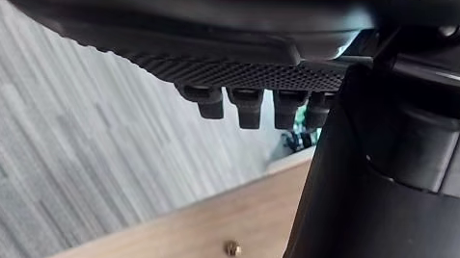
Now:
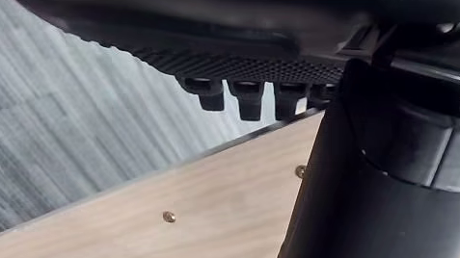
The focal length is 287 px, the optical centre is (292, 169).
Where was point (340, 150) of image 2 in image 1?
on the gripper
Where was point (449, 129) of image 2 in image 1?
on the gripper
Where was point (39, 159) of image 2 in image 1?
out of view
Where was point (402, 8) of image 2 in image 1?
on the gripper
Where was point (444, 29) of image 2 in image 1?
on the gripper
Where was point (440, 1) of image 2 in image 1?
on the gripper
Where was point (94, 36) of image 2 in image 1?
on the gripper
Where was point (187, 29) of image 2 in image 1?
on the gripper
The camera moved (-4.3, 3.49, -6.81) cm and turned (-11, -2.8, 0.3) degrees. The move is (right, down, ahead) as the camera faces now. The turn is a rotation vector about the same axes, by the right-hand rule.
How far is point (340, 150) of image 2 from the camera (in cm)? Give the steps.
Same point in image 1: it moves with the camera, so can't triangulate
Estimated depth ≈ 4.6 cm
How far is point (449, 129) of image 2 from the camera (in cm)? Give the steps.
Same point in image 1: it moves with the camera, so can't triangulate
Estimated depth ≈ 4.2 cm
